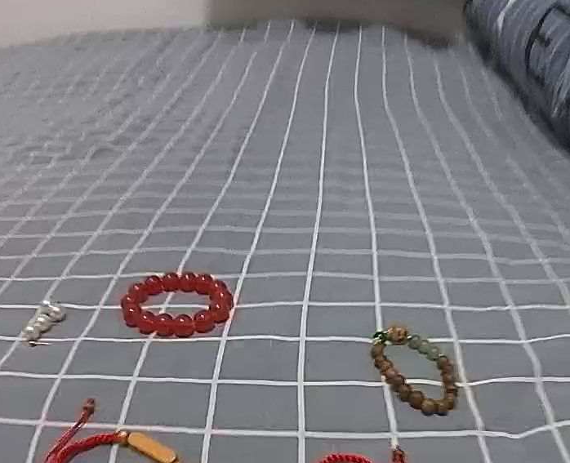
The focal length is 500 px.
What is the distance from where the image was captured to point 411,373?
0.281m

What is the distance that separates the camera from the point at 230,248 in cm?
41.0

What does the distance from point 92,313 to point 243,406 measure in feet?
0.465

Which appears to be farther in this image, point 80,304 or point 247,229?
point 247,229

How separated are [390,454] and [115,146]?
542mm

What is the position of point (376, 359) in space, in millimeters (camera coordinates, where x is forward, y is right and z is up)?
(289, 54, -76)

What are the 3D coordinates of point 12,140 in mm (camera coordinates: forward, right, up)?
(704, -427, 163)

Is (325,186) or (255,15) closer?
(325,186)

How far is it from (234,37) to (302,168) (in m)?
0.606

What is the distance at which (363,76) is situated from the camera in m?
0.877

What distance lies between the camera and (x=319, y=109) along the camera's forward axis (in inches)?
29.80

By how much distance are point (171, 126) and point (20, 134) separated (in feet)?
0.875

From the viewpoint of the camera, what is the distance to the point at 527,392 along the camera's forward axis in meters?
0.263

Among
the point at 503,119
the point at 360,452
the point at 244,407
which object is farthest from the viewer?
the point at 503,119

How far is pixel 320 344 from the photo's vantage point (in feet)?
0.999

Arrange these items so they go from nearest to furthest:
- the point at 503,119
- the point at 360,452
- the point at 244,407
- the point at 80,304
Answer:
the point at 360,452
the point at 244,407
the point at 80,304
the point at 503,119

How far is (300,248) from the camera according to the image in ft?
1.342

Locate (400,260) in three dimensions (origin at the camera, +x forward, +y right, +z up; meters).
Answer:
(0.394, 0.092, -0.022)

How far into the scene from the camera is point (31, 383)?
0.895 feet

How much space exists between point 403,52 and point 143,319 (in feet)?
2.764

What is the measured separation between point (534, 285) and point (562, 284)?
26mm

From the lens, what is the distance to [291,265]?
386mm

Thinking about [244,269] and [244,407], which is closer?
[244,407]
